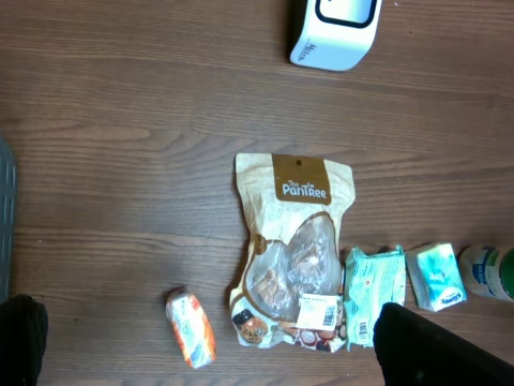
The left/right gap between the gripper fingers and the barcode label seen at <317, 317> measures 0.124 metres to the right.
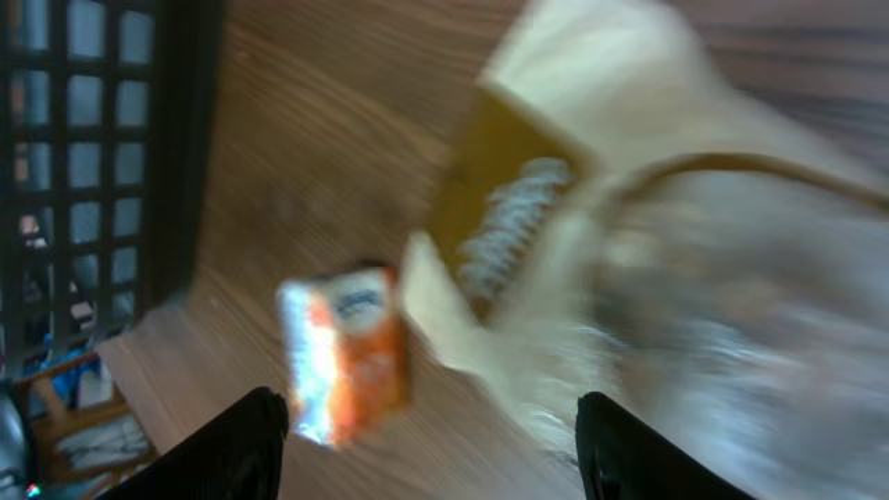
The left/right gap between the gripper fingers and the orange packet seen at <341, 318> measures 0.043 metres to the left.
